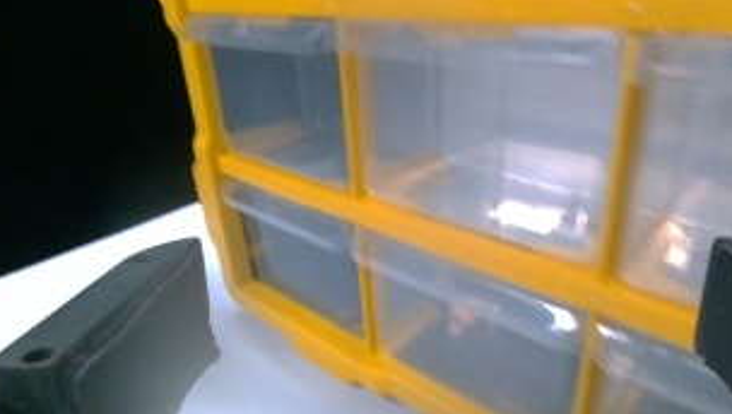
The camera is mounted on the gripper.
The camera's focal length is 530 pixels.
(1) Any idea how far the surface at (660, 25) is from the organiser at pixel (475, 249), in meters? Roughly is fine.
Solution: 0.11 metres.
(2) What's the distance to the surface at (490, 56) from the camera position, in meters? Roughly is fine.
Solution: 0.18 metres.
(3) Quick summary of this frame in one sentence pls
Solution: A slightly blurry close-up of a yellow-framed organiser with clear plastic drawers, with dark gripper fingers at the left and right edges.
(4) Work out how far the organiser at pixel (475, 249) is from the camera's viewpoint. (in meters) Roughly is fine.
Solution: 0.21 metres.
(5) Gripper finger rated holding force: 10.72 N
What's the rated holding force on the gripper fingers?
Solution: 10.72 N
(6) Compare the surface at (485, 200) with the surface at (660, 25): which one is closer to the camera?
Solution: The surface at (660, 25).
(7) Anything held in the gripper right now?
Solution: No, nothing held
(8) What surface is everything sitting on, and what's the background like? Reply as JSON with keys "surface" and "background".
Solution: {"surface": "plain white surface", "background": "black"}
